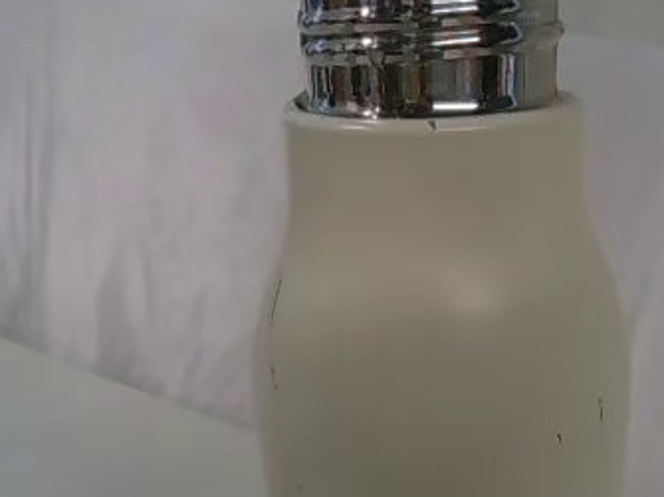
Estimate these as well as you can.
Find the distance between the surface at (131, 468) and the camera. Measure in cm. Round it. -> 52
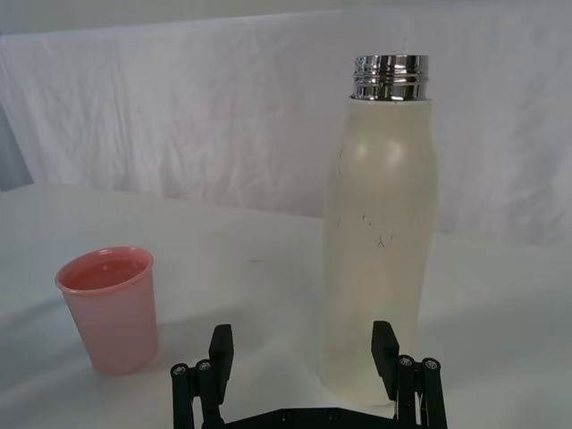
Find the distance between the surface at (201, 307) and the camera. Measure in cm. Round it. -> 35
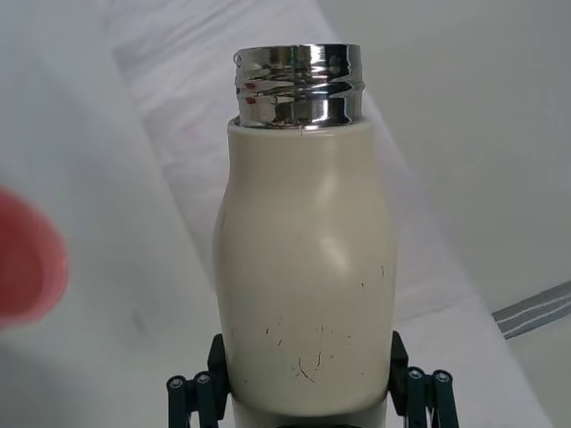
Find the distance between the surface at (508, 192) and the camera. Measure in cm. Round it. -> 70
